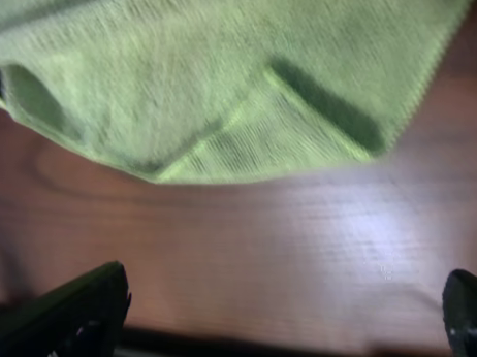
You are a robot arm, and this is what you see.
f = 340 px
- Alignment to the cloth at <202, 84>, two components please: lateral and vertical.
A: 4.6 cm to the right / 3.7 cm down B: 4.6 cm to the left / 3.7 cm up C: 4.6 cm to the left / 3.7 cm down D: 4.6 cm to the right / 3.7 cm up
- B
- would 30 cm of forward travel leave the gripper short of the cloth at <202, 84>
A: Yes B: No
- B
